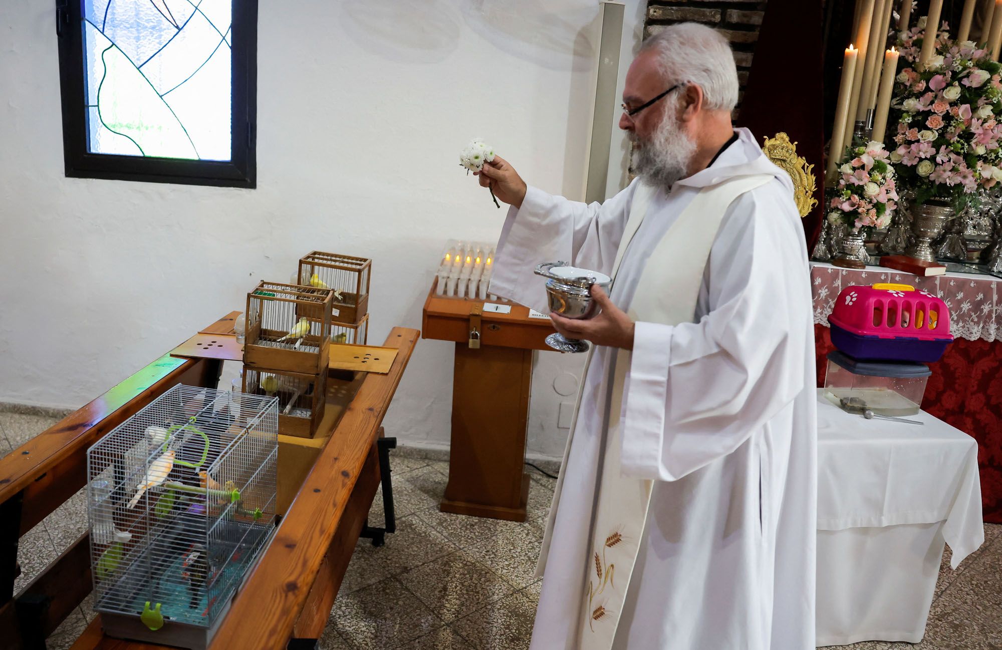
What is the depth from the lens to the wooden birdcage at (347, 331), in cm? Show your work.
Opposite edges: (331, 328), (368, 328)
Real size across the line of sight ≈ 15.0 cm
Apparent size = 368 - 331 = 37 px
Focal length ≈ 760 px
Distance from the camera = focal length × real size / apparent size = 760 × 15.0 / 37 = 308.1 cm
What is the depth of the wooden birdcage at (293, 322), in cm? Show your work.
Opposite edges: (288, 284), (288, 372)
Real size across the line of sight ≈ 27.9 cm
Apparent size = 372 - 284 = 88 px
Distance from the camera = focal length × real size / apparent size = 760 × 27.9 / 88 = 241.0 cm
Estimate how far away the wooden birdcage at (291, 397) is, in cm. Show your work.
Opposite edges: (242, 390), (326, 390)
Real size across the line of sight ≈ 26.9 cm
Apparent size = 326 - 242 = 84 px
Distance from the camera = focal length × real size / apparent size = 760 × 26.9 / 84 = 243.4 cm
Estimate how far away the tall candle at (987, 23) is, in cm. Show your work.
Opposite edges: (991, 0), (983, 47)
Real size across the line of sight ≈ 23.3 cm
Apparent size = √((991 - 983)² + (47 - 0)²) = 48 px
Distance from the camera = focal length × real size / apparent size = 760 × 23.3 / 48 = 368.9 cm
